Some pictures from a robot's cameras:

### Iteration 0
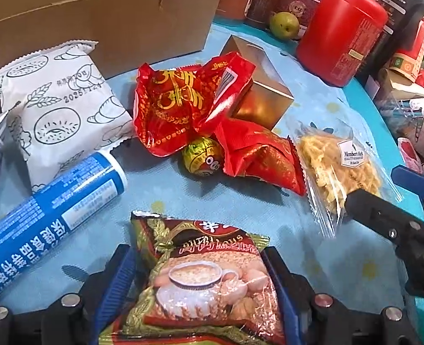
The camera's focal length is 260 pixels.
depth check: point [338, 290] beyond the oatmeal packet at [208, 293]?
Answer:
yes
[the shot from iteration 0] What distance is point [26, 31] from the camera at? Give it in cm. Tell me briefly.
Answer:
It's roughly 11.1 cm from the lens.

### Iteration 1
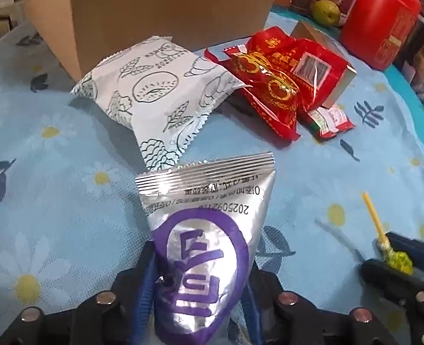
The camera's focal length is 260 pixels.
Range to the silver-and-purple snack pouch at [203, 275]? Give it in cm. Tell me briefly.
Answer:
I'd say 7.8 cm.
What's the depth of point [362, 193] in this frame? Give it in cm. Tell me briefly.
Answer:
Depth: 17.1 cm.
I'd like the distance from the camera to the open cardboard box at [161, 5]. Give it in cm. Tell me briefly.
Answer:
About 15.6 cm.
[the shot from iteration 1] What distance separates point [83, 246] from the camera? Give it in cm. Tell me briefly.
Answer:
Maybe 11.3 cm.
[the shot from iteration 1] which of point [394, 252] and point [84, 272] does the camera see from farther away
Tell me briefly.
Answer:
It's point [394, 252].
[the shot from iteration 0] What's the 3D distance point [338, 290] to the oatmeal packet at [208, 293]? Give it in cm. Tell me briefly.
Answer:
Roughly 12.5 cm in a straight line.
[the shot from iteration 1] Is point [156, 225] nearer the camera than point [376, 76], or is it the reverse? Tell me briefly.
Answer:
point [156, 225]
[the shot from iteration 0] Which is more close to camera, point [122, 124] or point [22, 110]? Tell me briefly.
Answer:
point [22, 110]
